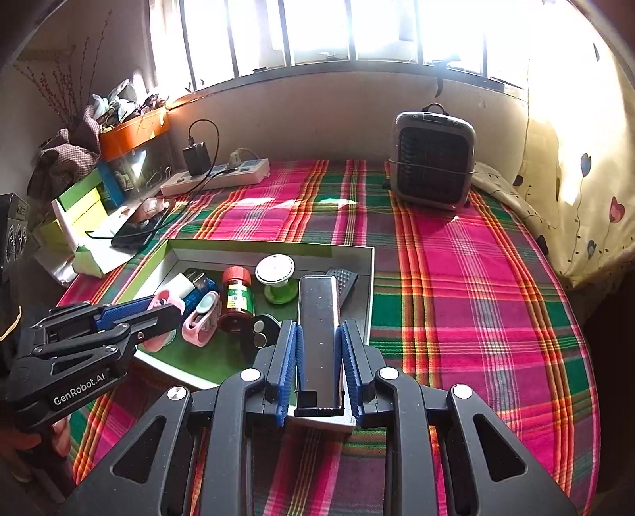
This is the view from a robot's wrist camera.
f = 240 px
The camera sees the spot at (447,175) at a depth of 27.0 cm.
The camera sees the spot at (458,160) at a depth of 25.1 cm.
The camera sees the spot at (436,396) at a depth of 6.8 cm.
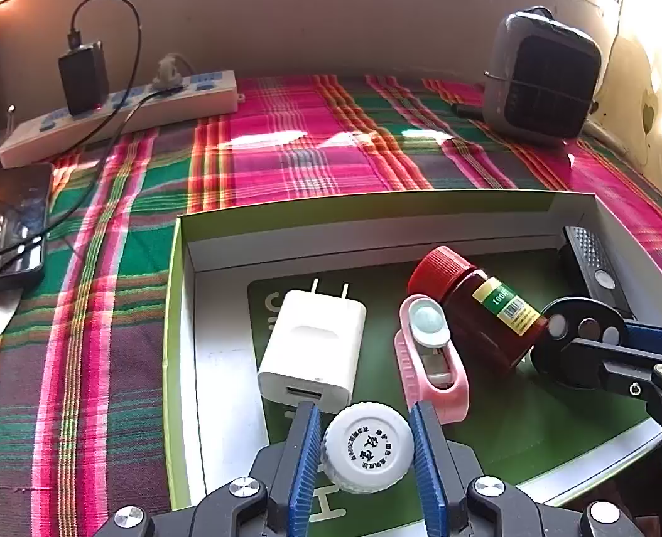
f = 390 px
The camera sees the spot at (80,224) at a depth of 21.3 cm.
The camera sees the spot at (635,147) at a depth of 45.8 cm.
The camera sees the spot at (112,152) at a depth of 28.6 cm.
